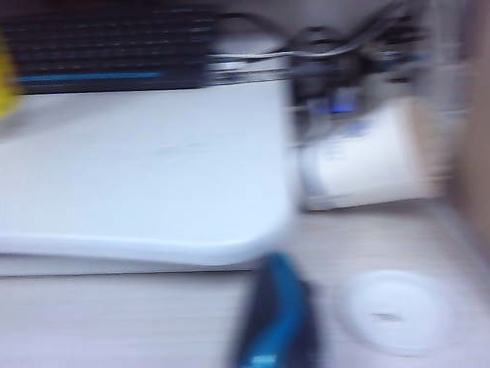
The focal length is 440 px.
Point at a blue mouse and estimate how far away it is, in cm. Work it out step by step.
Position in the image: (276, 338)
Opposite edges: (240, 330), (318, 350)
Apparent size = √((318 − 240)² + (350 − 330)²) = 81 px
Actual size ≈ 4.0 cm
Depth = focal length × actual size ÷ apparent size = 440 × 4.0 ÷ 81 = 21.7 cm
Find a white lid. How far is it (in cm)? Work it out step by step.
Position in the image: (395, 311)
Opposite edges: (343, 312), (453, 312)
Apparent size = 453 − 343 = 110 px
Actual size ≈ 6.7 cm
Depth = focal length × actual size ÷ apparent size = 440 × 6.7 ÷ 110 = 26.8 cm
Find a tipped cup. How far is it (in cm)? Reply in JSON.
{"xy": [364, 158], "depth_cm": 31.3}
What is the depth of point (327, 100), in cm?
51.0
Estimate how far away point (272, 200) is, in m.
0.292
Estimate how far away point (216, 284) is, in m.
0.317
